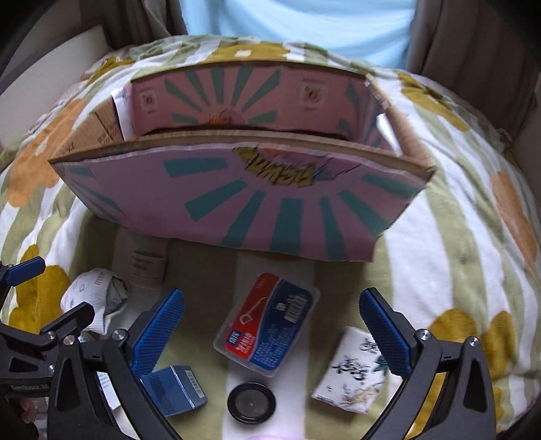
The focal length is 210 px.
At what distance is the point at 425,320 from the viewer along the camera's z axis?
0.439ft

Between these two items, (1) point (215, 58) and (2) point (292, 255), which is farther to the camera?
(1) point (215, 58)

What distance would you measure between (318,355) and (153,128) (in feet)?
1.145

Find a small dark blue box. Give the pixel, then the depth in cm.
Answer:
(175, 389), 10.3 cm

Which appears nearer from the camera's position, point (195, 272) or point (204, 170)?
point (204, 170)

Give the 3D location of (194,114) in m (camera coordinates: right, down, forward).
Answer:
(-0.102, -0.156, 0.233)

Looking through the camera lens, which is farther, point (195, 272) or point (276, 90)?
point (276, 90)

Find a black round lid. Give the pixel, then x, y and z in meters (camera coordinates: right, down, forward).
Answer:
(250, 401), at (-0.014, 0.122, 0.110)

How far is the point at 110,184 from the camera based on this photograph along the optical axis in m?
0.121

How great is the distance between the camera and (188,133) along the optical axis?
90 mm

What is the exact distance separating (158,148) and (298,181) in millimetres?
78

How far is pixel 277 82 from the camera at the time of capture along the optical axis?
188 mm

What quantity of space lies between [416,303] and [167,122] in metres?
0.370

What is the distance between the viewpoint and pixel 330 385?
4.44 inches

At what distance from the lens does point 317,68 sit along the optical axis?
0.556ft

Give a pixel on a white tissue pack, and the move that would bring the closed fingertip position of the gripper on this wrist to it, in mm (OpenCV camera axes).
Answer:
(352, 368), offset (57, 62, -13)

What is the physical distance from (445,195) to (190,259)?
0.308 m

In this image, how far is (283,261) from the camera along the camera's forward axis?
0.175m

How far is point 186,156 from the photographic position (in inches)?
3.78

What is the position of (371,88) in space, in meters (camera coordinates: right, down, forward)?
(0.101, -0.142, 0.153)
